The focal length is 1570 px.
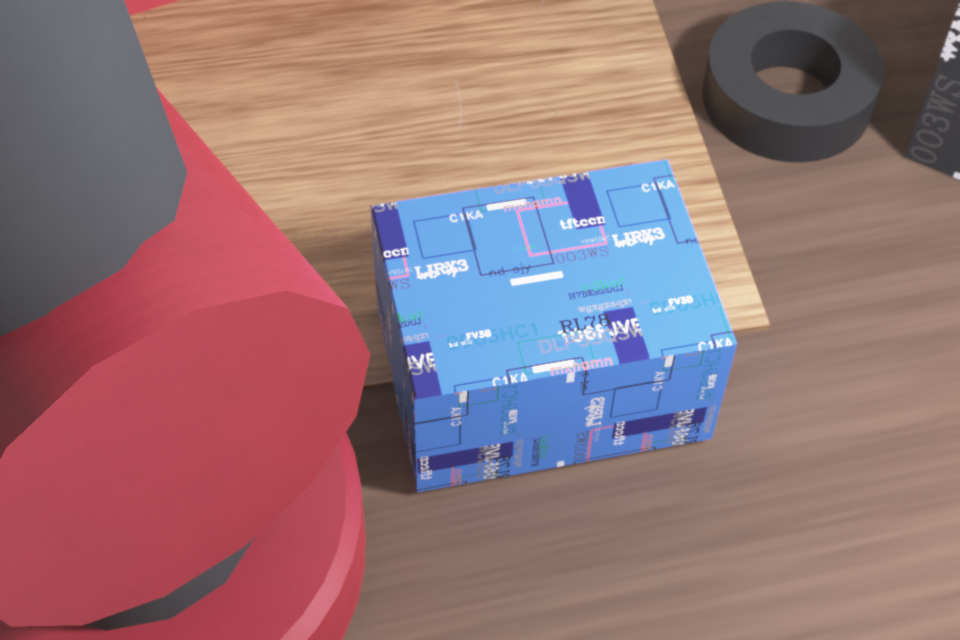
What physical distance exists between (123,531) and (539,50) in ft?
0.99

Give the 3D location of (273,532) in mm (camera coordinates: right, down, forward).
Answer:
(-56, 57, 423)

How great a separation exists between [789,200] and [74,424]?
0.31 meters

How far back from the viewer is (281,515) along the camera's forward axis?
0.43 meters

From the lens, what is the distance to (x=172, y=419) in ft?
1.03

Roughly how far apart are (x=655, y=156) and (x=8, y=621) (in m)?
0.30

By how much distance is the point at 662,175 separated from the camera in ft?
1.56

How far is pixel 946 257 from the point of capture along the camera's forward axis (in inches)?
20.81

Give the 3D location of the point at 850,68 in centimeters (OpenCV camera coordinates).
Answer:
(13.1, -8.9, 55.3)

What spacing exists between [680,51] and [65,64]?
359mm

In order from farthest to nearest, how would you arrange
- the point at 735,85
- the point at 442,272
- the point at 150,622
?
the point at 735,85
the point at 442,272
the point at 150,622

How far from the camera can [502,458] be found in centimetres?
46.4

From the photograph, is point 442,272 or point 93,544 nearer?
point 93,544

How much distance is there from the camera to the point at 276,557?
41.8 centimetres

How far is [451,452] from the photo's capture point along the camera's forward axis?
0.46m

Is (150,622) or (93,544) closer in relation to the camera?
(93,544)

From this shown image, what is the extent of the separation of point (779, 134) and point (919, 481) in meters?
0.13

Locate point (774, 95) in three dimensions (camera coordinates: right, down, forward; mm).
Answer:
(102, -78, 544)

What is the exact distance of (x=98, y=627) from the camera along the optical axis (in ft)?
1.33

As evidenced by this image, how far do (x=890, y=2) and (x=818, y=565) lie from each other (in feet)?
0.80

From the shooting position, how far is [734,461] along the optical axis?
48.1 cm

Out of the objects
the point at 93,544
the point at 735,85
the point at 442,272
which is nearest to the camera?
the point at 93,544
